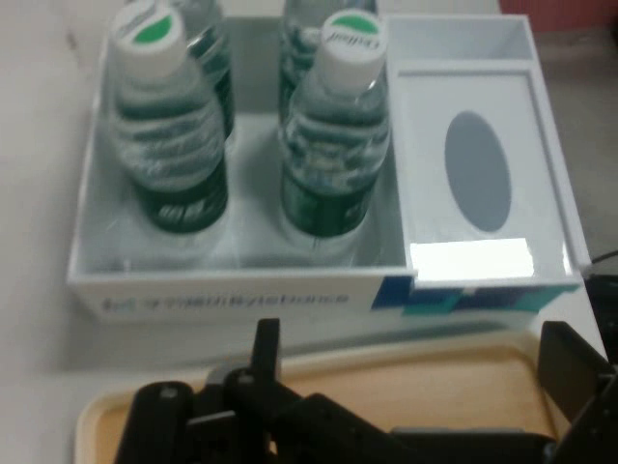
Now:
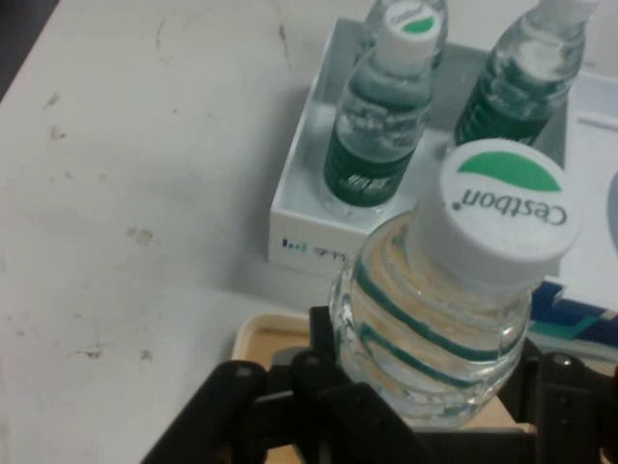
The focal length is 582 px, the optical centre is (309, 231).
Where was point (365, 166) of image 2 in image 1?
[171, 196]
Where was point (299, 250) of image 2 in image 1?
[127, 309]
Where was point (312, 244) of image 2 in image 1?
[140, 297]
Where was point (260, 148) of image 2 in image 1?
[68, 189]
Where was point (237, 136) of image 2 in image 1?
[36, 182]
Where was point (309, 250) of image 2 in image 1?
[138, 306]
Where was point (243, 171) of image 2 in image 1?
[53, 222]
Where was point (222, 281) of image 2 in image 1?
[54, 363]
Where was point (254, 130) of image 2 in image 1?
[56, 168]
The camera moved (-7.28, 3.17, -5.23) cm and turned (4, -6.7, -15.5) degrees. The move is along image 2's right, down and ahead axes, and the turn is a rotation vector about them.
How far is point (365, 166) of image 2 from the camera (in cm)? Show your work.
In image 1: (171, 196)
Lens distortion: small
Corrected for the turn = (171, 196) rotated by (-4, 6.7, 15.5) degrees = (249, 211)
Parallax in x = 249 - 365 = -116 px
Pixels from centre = 249 - 309 = -60 px
Depth = (focal length * move right - pixels from centre * move ahead) / parallax = (582 * (-7.28) - (-60) * (-5.23)) / (-116) = (-4236.96 - 313.8) / (-116) = -4550.76 / (-116) = 39.2 cm
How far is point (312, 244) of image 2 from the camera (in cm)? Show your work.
In image 1: (140, 297)
Lens distortion: small
Corrected for the turn = (140, 297) rotated by (-4, 6.7, 15.5) degrees = (193, 298)
Parallax in x = 193 - 312 = -119 px
Pixels from centre = 193 - 309 = -116 px
Depth = (focal length * move right - pixels from centre * move ahead) / parallax = (582 * (-7.28) - (-116) * (-5.23)) / (-119) = (-4236.96 - 606.68) / (-119) = -4843.64 / (-119) = 40.7 cm
